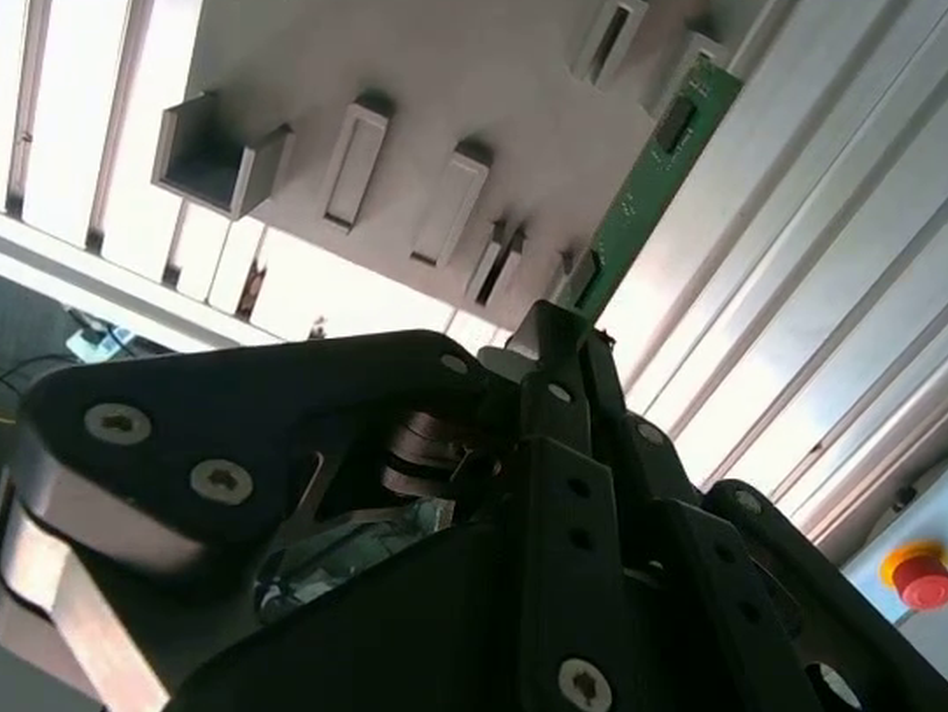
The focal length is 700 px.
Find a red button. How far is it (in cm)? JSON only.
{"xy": [924, 579], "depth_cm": 36.3}
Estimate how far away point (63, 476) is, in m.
0.068
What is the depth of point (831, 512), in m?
0.419
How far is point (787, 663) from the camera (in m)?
0.080
